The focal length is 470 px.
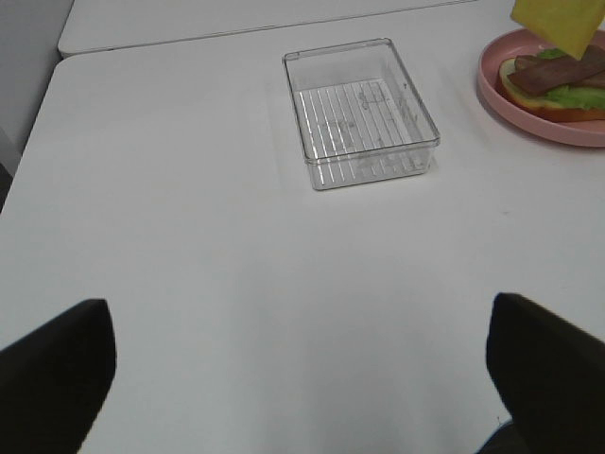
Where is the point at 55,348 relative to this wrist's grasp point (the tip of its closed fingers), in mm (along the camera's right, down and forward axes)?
(-49, -4, -27)

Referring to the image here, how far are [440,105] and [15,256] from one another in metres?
0.48

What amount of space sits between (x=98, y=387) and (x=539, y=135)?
503mm

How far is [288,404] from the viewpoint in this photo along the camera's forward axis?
1.139 feet

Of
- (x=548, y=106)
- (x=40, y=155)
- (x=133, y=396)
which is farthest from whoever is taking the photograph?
(x=40, y=155)

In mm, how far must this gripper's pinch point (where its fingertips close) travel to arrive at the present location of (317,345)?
267

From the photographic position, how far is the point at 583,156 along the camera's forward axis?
0.49 metres

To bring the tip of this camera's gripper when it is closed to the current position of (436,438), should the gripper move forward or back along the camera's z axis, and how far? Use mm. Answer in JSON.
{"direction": "forward", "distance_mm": 205}

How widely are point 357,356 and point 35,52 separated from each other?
0.58 m

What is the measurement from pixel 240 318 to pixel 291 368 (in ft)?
0.20

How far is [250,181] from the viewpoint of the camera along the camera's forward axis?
0.50 m

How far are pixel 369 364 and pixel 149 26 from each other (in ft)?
2.01

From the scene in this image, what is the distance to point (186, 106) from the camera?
1.940 feet

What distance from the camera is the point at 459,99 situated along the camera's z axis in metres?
0.56

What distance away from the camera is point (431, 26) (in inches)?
26.46

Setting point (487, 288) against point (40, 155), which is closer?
point (487, 288)

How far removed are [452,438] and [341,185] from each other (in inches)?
9.80

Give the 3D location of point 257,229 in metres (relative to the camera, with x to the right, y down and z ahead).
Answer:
(-0.042, 0.023, 0.457)

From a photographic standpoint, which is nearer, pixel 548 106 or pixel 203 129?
pixel 548 106

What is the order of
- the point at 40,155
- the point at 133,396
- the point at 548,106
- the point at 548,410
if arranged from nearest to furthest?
the point at 548,410 < the point at 133,396 < the point at 548,106 < the point at 40,155

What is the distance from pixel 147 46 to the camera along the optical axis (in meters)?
0.69

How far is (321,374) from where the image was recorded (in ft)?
1.18

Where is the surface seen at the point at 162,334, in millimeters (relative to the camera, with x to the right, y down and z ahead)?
(-116, 107, 392)

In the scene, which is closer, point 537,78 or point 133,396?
point 133,396

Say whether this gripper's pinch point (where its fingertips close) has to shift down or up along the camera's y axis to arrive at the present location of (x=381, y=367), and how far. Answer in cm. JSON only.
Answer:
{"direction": "down", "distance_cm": 9.2}

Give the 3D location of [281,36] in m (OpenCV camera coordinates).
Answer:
(-0.029, -0.248, 0.683)

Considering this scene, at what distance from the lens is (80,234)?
469mm
